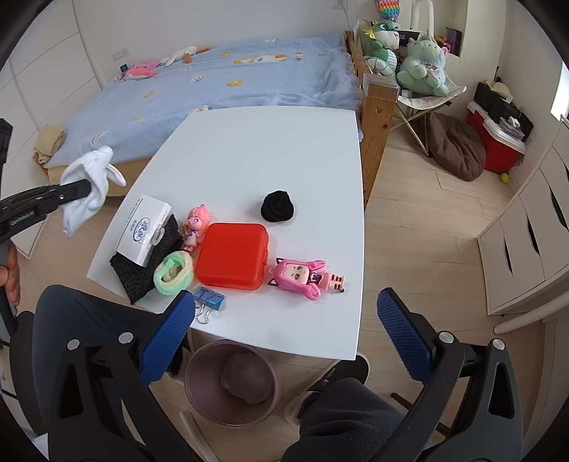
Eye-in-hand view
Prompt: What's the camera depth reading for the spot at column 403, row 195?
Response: 83.3cm

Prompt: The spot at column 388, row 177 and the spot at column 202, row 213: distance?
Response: 90.2cm

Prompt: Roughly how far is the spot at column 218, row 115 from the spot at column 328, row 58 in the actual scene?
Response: 73.9cm

